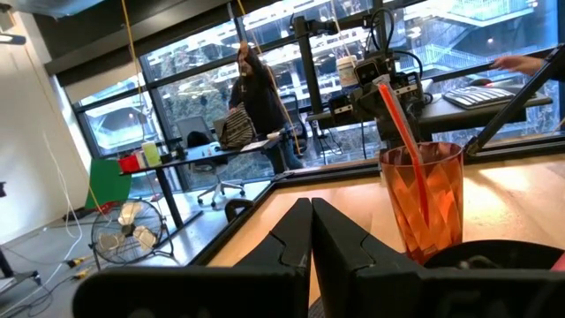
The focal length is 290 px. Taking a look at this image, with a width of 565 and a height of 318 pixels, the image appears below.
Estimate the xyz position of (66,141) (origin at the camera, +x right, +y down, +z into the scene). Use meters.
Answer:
(-3.144, -0.290, 4.070)

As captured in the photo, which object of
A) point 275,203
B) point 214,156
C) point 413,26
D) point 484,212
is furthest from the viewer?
point 413,26

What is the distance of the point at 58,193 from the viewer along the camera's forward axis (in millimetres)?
3961

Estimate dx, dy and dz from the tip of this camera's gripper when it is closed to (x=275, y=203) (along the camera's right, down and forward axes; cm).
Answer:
(-3.5, 9.2, 65.6)

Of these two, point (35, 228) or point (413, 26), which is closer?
point (413, 26)

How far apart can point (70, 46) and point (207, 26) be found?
1.979 metres

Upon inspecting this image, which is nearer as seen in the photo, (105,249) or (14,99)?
(105,249)

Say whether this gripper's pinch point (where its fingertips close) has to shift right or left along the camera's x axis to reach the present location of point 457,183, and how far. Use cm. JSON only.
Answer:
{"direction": "right", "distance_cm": 18.8}

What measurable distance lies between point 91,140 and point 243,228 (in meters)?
4.627

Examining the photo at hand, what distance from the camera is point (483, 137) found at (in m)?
0.649

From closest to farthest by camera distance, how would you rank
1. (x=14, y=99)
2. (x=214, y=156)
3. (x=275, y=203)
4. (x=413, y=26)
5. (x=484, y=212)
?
(x=484, y=212) → (x=275, y=203) → (x=214, y=156) → (x=413, y=26) → (x=14, y=99)

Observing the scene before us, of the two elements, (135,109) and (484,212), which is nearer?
(484,212)

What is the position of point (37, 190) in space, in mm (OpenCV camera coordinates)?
(-3301, 379, 3769)

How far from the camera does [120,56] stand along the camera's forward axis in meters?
3.740

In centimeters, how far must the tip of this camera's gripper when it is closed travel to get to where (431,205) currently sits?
26.9

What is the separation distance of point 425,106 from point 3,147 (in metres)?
4.686

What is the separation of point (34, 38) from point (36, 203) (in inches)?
87.07

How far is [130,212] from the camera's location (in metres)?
2.566

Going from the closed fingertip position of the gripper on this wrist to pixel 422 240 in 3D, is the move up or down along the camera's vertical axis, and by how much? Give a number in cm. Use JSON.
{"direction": "down", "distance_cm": 7.6}

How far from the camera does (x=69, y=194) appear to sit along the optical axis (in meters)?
4.070

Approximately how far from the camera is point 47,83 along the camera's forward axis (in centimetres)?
392.7

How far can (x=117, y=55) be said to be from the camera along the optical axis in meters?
3.749

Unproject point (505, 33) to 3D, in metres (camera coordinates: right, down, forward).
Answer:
(2.191, -1.281, 2.815)

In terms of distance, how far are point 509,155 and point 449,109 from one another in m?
0.369

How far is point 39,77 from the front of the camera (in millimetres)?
3845

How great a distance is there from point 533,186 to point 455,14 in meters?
3.098

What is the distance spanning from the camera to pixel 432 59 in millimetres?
3031
